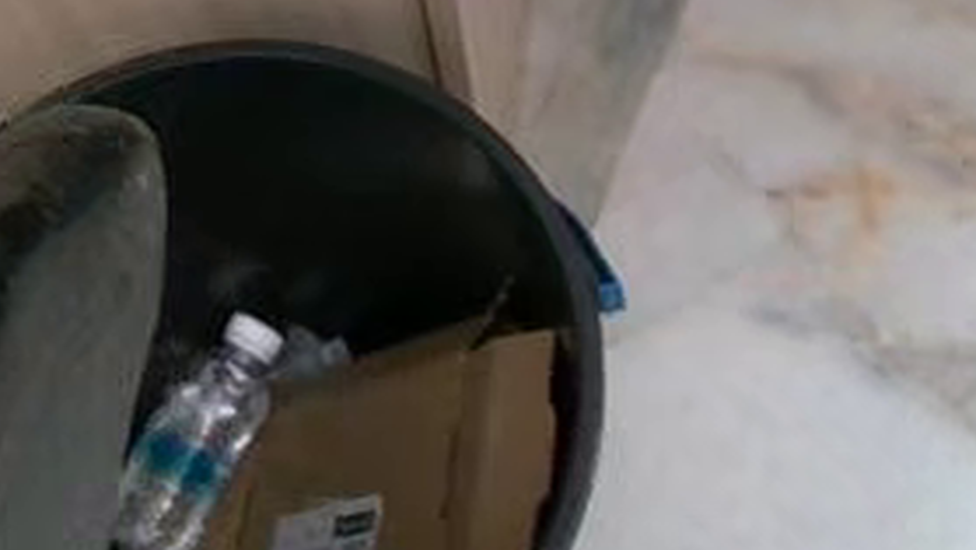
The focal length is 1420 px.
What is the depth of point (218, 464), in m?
0.717
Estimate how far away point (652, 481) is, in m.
0.742
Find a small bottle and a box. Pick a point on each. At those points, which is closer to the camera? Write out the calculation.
Small bottle: pixel (187, 457), depth: about 71.5 cm
Box: pixel (390, 492), depth: about 61.4 cm
Comparison: 61.4 < 71.5
Closer to the camera: box
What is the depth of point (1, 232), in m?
0.074
